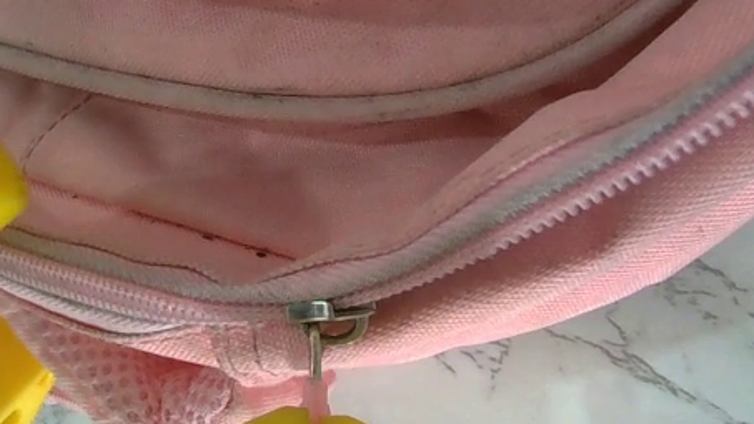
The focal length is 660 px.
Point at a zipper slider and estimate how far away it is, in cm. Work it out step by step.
Pixel: (315, 315)
Opposite edges: (310, 339), (373, 313)
Apparent size = sqrt((373 - 310)^2 + (339 - 313)^2) = 68 px
Real size ≈ 1.0 cm
Depth = focal length * real size / apparent size = 660 * 1.0 / 68 = 9.7 cm
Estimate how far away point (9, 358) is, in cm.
15.9
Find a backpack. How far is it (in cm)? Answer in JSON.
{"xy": [370, 78], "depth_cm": 11.3}
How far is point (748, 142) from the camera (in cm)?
8.3
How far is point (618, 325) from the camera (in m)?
0.138
